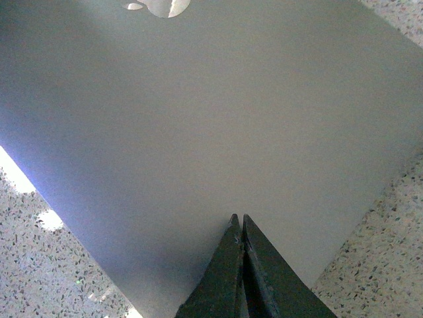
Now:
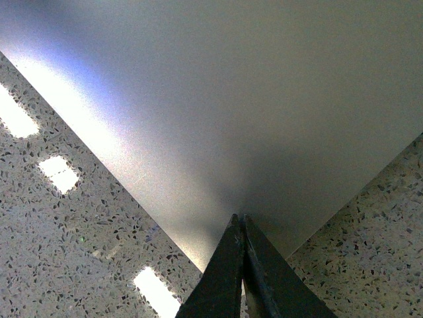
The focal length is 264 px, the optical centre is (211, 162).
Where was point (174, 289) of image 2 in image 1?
out of view
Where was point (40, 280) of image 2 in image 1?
out of view
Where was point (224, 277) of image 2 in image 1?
on the gripper
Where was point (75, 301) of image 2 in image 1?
out of view
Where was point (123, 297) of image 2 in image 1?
out of view
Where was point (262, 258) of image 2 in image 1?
on the gripper
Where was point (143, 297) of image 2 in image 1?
out of view
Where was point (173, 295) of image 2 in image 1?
out of view
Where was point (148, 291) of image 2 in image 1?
out of view
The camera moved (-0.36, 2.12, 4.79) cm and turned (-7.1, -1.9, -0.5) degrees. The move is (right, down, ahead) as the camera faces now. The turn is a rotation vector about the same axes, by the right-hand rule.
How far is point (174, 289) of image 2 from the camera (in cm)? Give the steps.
In image 1: out of view, so can't triangulate
Estimated depth: about 12.5 cm
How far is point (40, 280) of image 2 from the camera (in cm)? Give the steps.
In image 1: out of view, so can't triangulate
Estimated depth: about 13.4 cm
